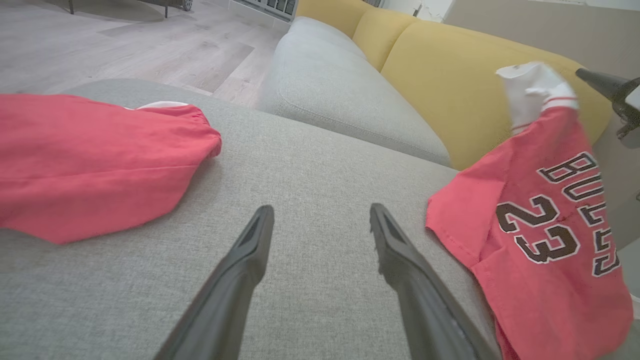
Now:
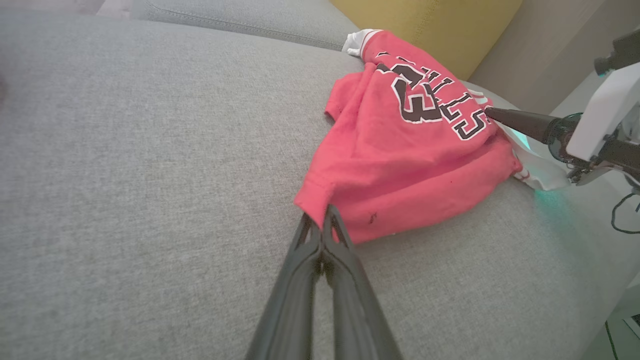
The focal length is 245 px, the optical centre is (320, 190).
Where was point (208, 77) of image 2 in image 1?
[334, 180]
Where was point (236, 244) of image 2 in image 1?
[354, 321]
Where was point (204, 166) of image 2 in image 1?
[335, 254]
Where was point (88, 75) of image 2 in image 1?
[265, 168]
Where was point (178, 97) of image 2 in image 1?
[317, 195]
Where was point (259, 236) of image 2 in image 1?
[368, 318]
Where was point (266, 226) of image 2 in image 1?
[373, 312]
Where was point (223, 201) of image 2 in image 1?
[346, 284]
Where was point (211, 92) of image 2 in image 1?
[337, 193]
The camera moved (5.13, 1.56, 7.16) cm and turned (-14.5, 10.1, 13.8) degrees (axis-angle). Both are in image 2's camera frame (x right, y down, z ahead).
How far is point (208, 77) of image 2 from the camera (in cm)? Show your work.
Match in image 1: (334, 180)
Lens distortion: small
With the camera's turn undone = (334, 180) rotated by (14.5, -10.1, -13.8) degrees = (280, 118)
Parallax in x = 280 - 208 = 72 px
Pixels from centre = 280 - 320 = -40 px
Depth = (focal length * move right - pixels from centre * move ahead) / parallax = (245 * 5.13 - (-40) * 7.16) / 72 = (1256.85 - (-286.4)) / 72 = 1543.25 / 72 = 21.4 cm
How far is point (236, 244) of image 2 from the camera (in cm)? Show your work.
Match in image 1: (354, 321)
Lens distortion: small
With the camera's turn undone = (354, 321) rotated by (14.5, -10.1, -13.8) degrees = (330, 243)
Parallax in x = 330 - 236 = 94 px
Pixels from centre = 330 - 320 = 10 px
Depth = (focal length * move right - pixels from centre * move ahead) / parallax = (245 * 5.13 - 10 * 7.16) / 94 = (1256.85 - 71.6) / 94 = 1185.25 / 94 = 12.6 cm
